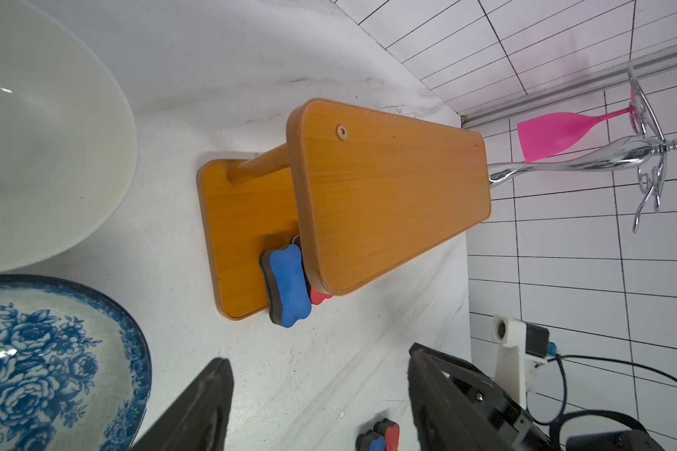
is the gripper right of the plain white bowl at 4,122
Yes.
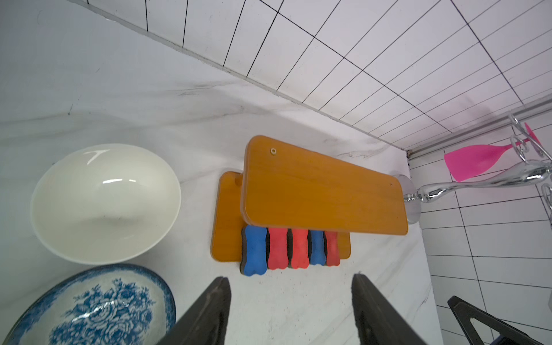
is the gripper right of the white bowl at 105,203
Yes.
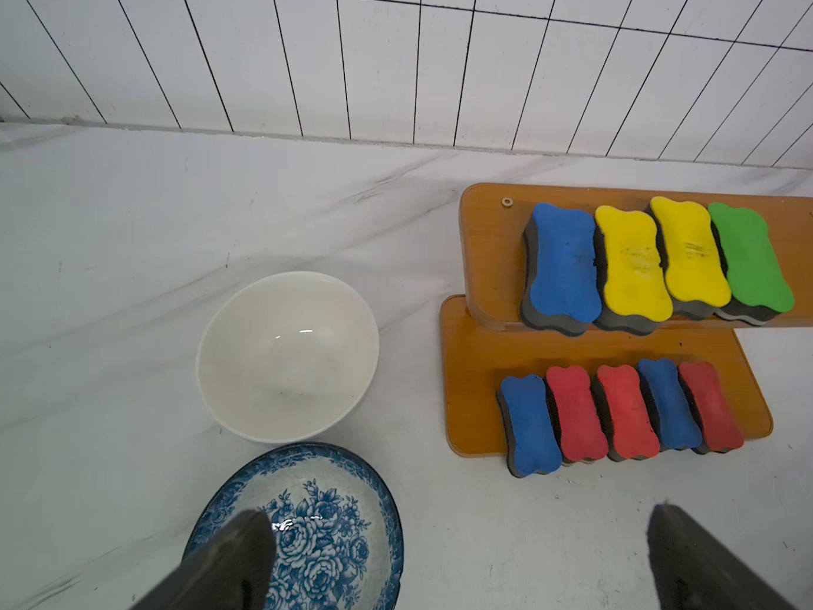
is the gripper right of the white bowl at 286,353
Yes.
